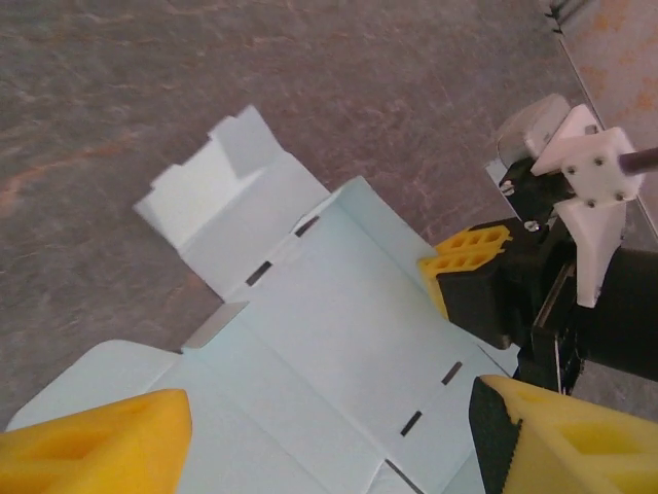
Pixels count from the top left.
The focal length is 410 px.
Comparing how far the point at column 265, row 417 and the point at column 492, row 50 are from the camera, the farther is the point at column 492, row 50.
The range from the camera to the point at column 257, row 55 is 33.5 cm.
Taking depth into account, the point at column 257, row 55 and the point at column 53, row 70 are 14.8 cm apart.
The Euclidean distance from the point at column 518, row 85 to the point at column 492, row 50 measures 5.3 cm.
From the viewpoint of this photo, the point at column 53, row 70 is 25.9 cm away.
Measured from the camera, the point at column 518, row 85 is 49.1 cm away.
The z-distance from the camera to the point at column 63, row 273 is 22.5 cm.
